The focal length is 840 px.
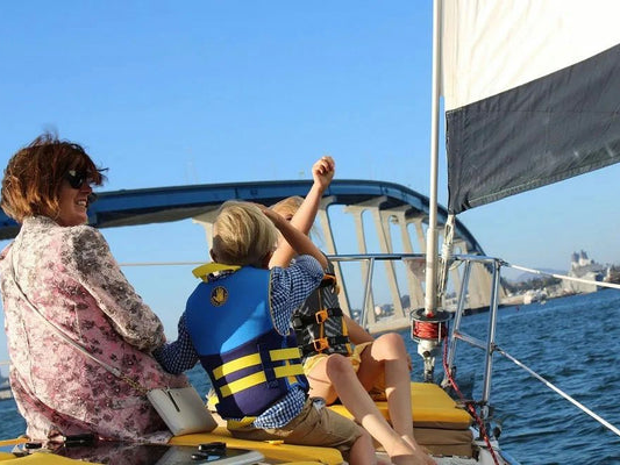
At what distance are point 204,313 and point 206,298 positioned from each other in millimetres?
47

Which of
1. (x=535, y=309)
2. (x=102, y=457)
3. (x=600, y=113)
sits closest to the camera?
(x=102, y=457)

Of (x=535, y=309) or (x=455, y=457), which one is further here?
(x=535, y=309)

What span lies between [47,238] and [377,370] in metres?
1.41

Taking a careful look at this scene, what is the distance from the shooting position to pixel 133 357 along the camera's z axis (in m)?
2.42

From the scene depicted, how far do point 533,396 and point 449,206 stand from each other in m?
6.64

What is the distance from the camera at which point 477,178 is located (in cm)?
353

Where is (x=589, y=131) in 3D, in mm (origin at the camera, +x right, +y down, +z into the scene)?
(1023, -369, 3075)

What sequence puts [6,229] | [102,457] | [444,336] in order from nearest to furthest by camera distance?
[102,457]
[444,336]
[6,229]

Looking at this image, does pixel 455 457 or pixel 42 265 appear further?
pixel 455 457

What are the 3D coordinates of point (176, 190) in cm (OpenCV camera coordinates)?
(-534, -169, 3364)

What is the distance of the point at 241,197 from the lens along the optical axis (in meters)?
35.2

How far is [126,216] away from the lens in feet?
106

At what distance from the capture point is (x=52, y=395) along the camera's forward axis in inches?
92.3

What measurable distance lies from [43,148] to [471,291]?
4566 centimetres

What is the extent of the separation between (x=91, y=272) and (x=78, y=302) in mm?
94

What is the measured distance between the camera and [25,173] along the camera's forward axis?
2441 millimetres

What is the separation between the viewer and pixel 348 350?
3.39 m

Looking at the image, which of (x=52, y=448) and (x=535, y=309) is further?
(x=535, y=309)

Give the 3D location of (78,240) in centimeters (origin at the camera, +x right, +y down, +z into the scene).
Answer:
(-64, 2, 234)

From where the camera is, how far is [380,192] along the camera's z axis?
40.7m

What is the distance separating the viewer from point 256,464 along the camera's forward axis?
6.84 feet

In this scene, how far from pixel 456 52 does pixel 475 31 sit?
15cm
